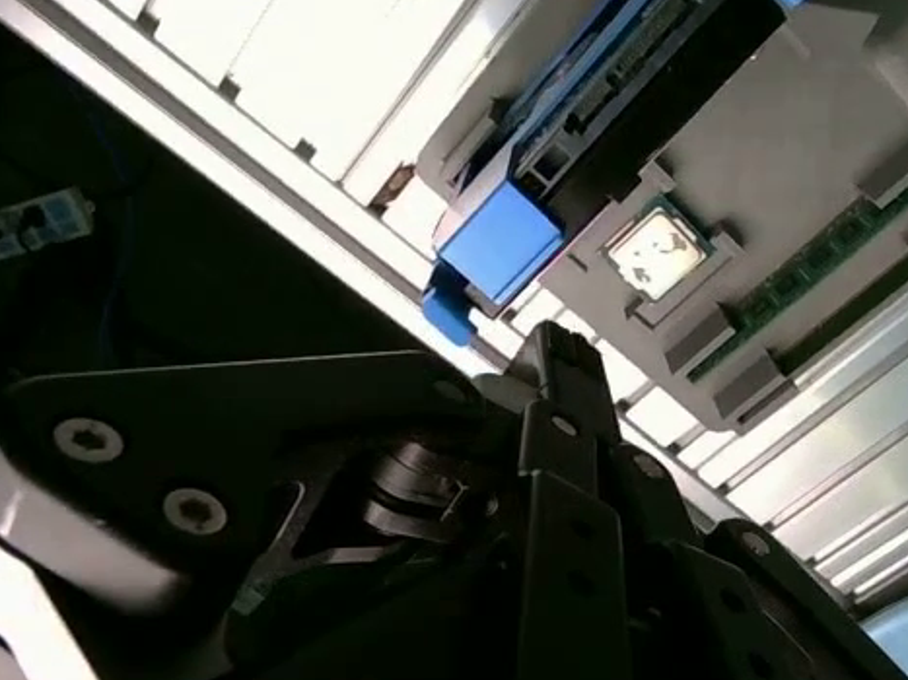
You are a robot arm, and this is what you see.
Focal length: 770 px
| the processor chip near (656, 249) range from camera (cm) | 34 |
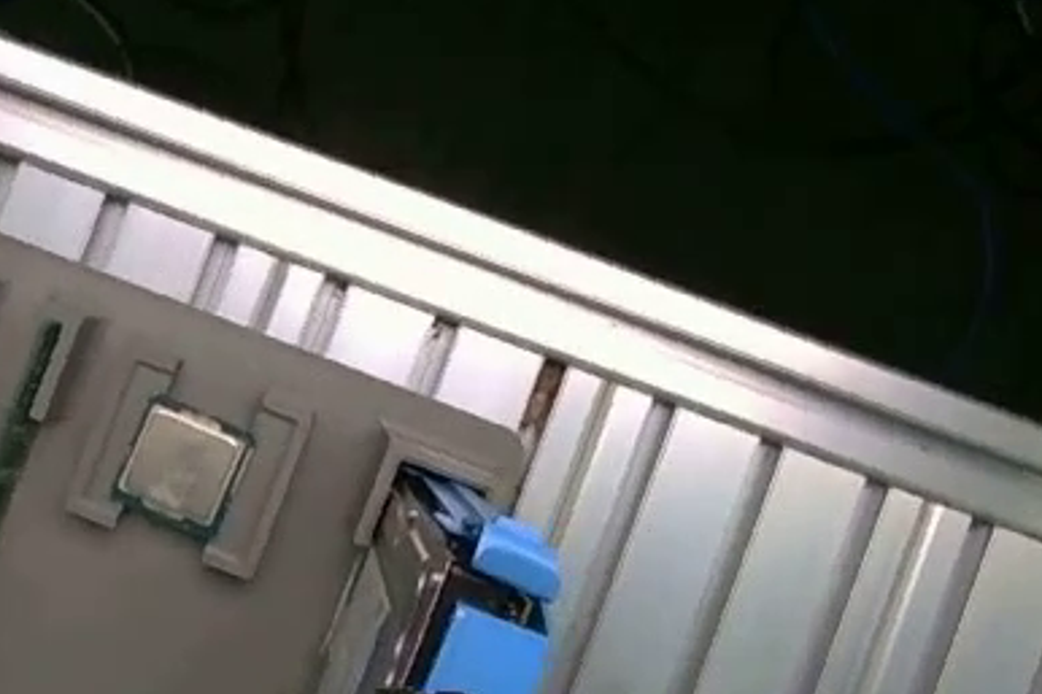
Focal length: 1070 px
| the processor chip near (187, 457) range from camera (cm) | 34 |
